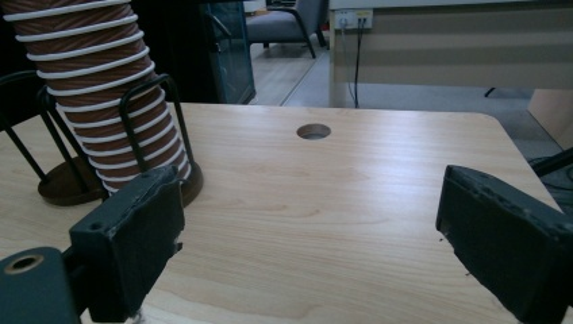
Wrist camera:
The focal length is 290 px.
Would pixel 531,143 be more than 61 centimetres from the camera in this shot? Yep.
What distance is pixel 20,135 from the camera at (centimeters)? Its depth is about 50.0 centimetres.
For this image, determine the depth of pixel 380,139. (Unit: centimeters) It's roughly 39.4 centimetres from the lens.
